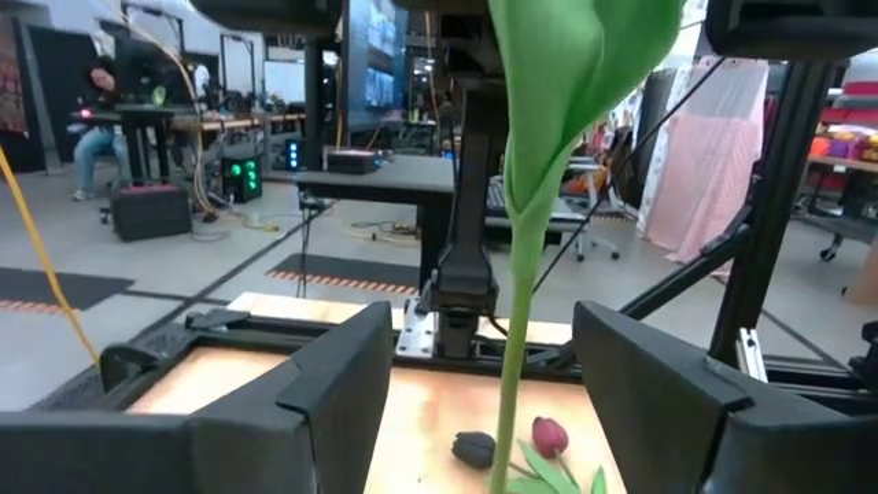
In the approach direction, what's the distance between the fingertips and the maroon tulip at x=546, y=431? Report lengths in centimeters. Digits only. 28.5
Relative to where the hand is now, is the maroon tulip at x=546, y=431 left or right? right
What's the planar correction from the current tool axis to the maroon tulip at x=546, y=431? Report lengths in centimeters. 10.0 to the right, 28.9 down
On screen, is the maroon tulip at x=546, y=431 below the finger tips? yes
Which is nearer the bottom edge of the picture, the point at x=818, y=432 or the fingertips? the point at x=818, y=432
